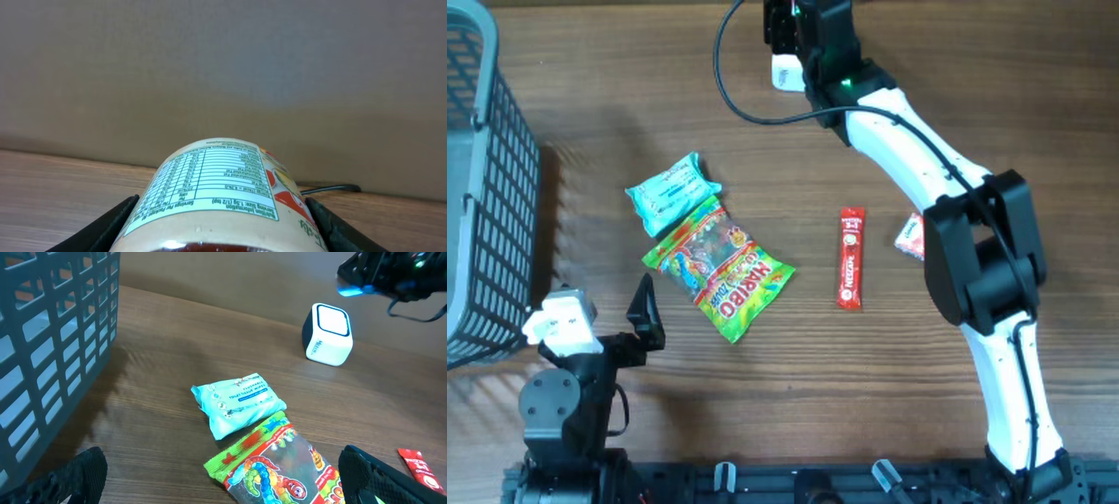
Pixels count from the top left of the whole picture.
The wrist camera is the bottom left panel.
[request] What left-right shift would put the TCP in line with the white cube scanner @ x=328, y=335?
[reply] Should be 21.5 cm to the right.
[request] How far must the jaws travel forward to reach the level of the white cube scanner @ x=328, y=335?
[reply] The white cube scanner @ x=328, y=335: 38.6 cm.
